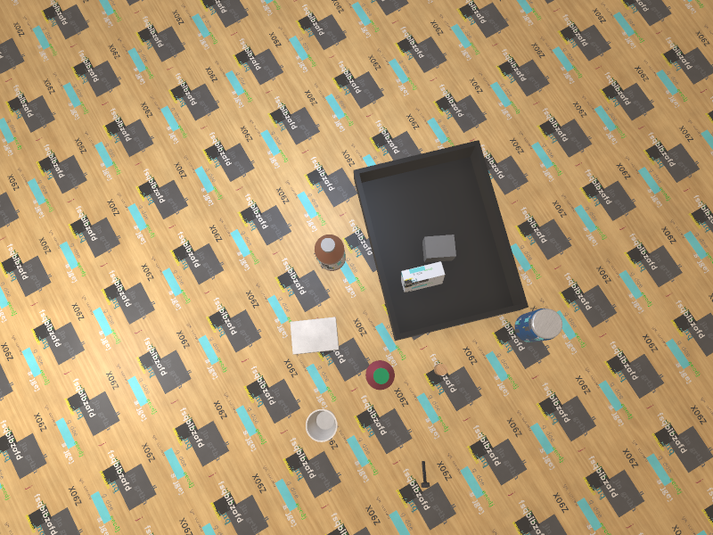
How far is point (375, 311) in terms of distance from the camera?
1.318 metres

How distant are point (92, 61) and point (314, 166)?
63.8 centimetres

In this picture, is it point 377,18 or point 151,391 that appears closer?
point 151,391

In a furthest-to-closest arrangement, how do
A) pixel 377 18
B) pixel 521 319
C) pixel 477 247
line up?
pixel 377 18 → pixel 477 247 → pixel 521 319

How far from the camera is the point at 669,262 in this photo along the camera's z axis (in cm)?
132.4

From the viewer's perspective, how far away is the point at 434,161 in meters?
1.346

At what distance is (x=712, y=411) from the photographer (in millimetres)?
1265

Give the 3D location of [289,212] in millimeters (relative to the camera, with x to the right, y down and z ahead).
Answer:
(-163, -133, 1362)

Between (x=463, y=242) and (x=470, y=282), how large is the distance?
9.7 centimetres

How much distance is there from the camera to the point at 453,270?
132.8 centimetres

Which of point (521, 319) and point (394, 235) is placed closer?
point (521, 319)

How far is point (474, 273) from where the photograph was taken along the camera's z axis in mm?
1326

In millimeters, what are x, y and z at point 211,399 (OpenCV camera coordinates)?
(-332, 302, 1291)

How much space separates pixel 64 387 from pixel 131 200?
0.465m

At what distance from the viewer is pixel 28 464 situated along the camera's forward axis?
4.182ft

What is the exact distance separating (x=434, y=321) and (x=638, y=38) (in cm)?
88.8

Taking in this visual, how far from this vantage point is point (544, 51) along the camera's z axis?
142.1cm
